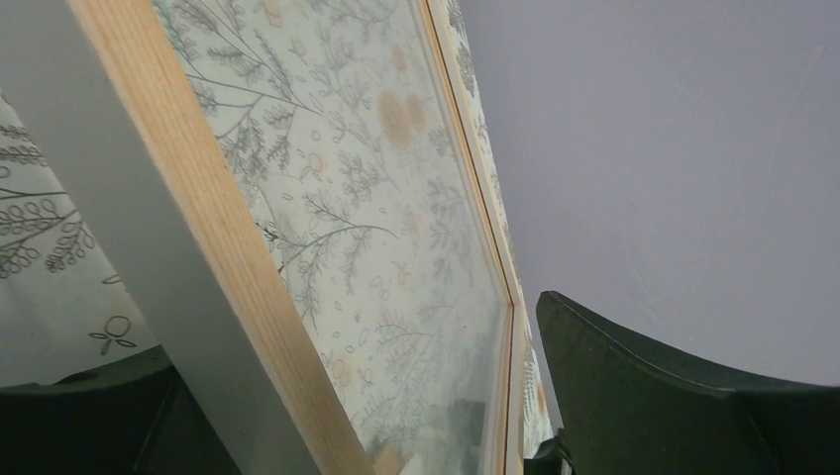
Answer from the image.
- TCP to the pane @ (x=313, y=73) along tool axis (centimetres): 11.2
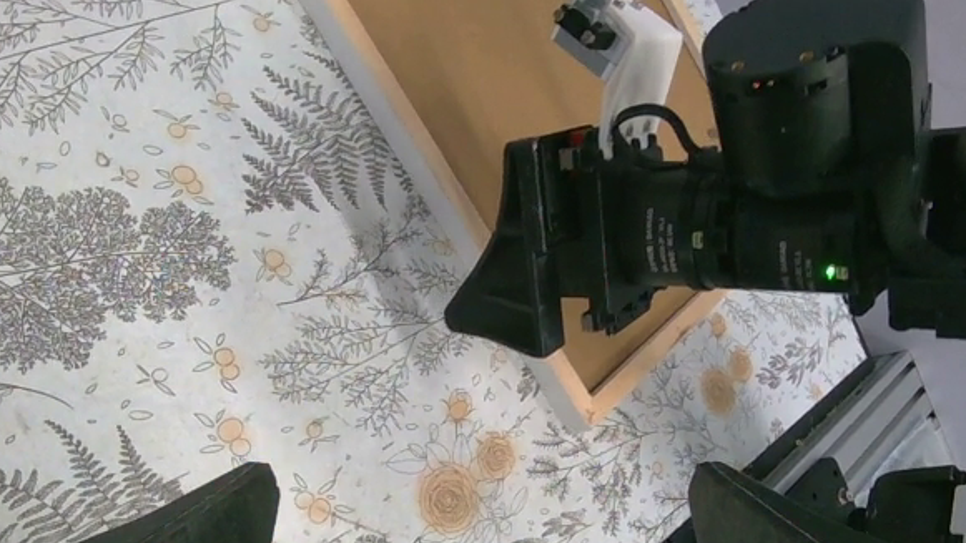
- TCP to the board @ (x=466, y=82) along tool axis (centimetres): 37.7
